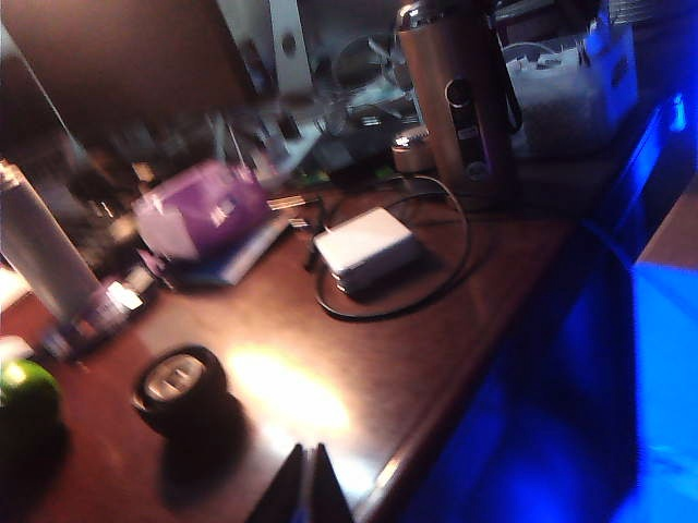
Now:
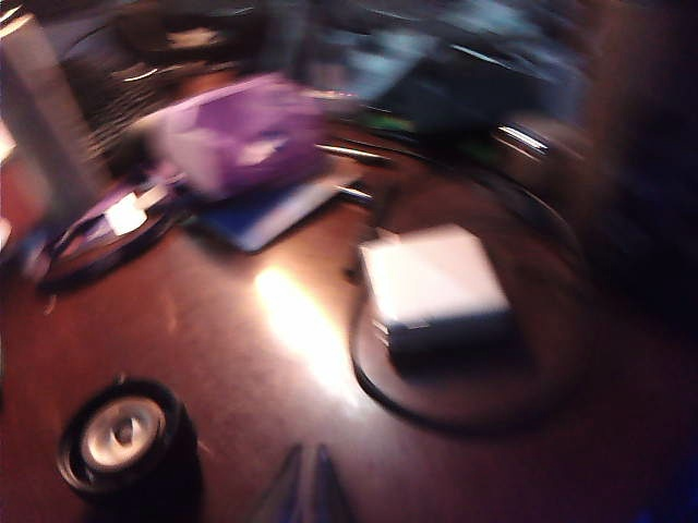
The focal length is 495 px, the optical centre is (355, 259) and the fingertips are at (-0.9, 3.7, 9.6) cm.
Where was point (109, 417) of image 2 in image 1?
[161, 373]
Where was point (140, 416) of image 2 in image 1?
[184, 368]
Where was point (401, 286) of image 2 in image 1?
[342, 249]
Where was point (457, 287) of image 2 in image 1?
[379, 236]
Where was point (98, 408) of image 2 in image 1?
[151, 370]
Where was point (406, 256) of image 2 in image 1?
[342, 234]
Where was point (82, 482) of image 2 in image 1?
[150, 408]
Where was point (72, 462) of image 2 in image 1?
[142, 399]
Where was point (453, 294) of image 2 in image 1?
[377, 241]
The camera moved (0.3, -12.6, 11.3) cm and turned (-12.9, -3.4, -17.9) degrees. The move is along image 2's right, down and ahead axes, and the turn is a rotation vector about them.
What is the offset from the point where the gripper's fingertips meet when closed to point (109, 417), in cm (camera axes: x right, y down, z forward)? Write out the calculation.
Match in image 1: (161, 373)
Lens distortion: small
Without the rotation = (161, 373) rotated by (12.9, 3.4, 17.9) degrees = (188, 202)
Parallax in y = 202 − 417 = -215 px
Pixels from centre = 202 − 259 = -57 px
Depth = (focal length × move down − pixels from centre × move ahead) / parallax = (495 × (-12.6) − (-57) × 11.3) / (-215) = (-6237 − (-644.1)) / (-215) = -5592.9 / (-215) = 26.0 cm
Right of the camera ≈ -12.8 cm
Down from the camera ≈ 8.2 cm
Offset = (right, down, depth) − fingertips = (-12.8, 8.2, 26.0) − (-0.9, 3.7, 9.6) = (-11.9, 4.5, 16.4) cm
Between the fingers? no
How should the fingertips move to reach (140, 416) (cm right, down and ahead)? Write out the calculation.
Match in image 1: (184, 368)
Lens distortion: small
Without the rotation = (184, 368) rotated by (12.9, 3.4, 17.9) degrees = (210, 204)
Parallax in y = 204 − 416 = -212 px
Pixels from centre = 204 − 259 = -55 px
Depth = (focal length × move down − pixels from centre × move ahead) / parallax = (495 × (-12.6) − (-55) × 11.3) / (-212) = (-6237 − (-621.5)) / (-212) = -5615.5 / (-212) = 26.5 cm
Right of the camera ≈ -11.4 cm
Down from the camera ≈ 8.3 cm
Offset = (right, down, depth) − fingertips = (-11.4, 8.3, 26.5) − (-0.9, 3.7, 9.6) = (-10.5, 4.6, 16.9) cm
Between the fingers? no
